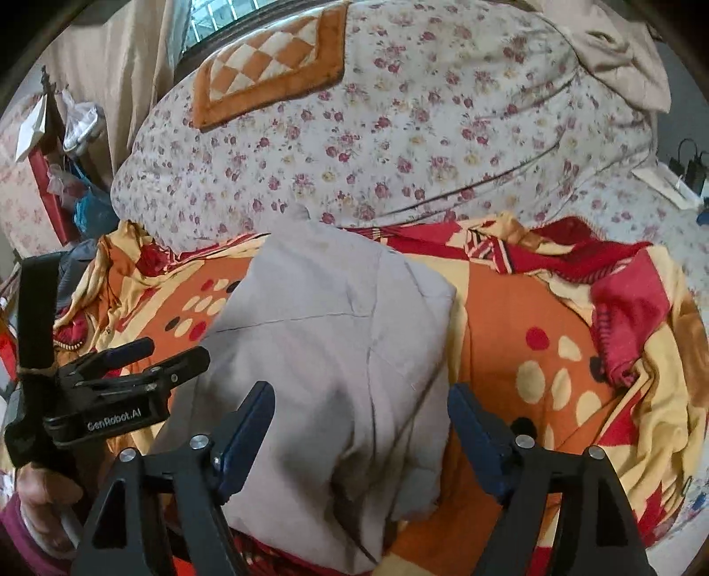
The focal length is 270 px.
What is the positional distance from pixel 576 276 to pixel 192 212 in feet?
2.655

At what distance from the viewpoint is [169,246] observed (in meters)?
0.636

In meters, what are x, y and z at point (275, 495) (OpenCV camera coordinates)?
(-0.042, 0.094, 0.113)

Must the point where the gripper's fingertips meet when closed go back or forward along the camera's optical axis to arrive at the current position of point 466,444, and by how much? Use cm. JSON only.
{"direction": "back", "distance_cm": 4.3}

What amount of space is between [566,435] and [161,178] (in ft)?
3.329

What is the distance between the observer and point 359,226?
0.492 metres

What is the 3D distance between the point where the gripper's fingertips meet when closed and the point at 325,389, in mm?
42

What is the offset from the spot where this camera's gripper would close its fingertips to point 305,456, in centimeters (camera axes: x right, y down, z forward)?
(-2.9, 4.0, 0.0)

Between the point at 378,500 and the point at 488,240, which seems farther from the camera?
the point at 488,240

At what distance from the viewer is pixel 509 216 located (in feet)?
1.293

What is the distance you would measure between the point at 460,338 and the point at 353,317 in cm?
11.5

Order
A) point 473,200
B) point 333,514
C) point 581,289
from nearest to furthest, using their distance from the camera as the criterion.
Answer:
point 333,514 < point 581,289 < point 473,200

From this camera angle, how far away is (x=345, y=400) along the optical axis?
0.159 m

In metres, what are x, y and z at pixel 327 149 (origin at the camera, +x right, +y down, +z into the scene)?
(-0.058, -0.318, 0.465)

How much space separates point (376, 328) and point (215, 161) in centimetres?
63.3

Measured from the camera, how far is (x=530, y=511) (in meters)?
0.043

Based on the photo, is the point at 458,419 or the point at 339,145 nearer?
the point at 458,419

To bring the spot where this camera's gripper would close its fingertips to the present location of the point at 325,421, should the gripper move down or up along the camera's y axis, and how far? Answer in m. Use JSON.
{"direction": "down", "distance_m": 0.026}

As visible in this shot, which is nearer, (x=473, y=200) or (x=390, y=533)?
(x=390, y=533)

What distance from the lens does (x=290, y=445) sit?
13.4 cm

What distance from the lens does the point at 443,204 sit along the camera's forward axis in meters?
0.440

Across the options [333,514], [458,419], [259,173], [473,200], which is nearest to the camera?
[458,419]

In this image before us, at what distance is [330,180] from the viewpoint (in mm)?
473

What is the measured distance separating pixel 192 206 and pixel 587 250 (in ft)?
2.724

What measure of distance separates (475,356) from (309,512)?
0.193 meters

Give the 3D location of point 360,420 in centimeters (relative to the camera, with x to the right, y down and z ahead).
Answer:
(0.2, 6.3, 15.1)

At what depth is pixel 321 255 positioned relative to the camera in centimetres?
25.5
